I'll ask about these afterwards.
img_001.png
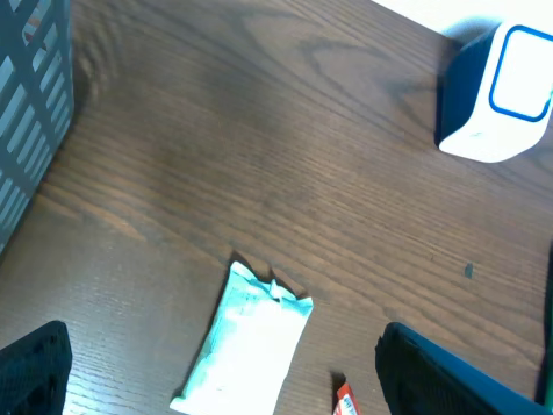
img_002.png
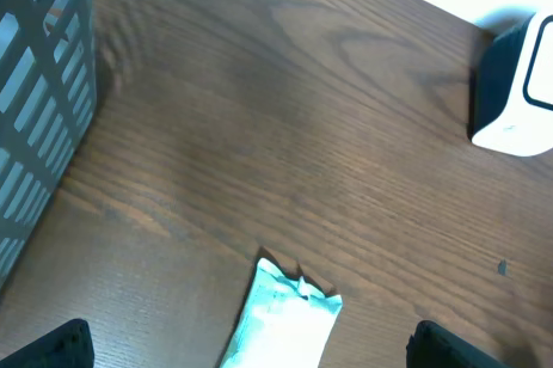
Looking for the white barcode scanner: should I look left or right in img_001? Right
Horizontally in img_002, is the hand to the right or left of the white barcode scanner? Left
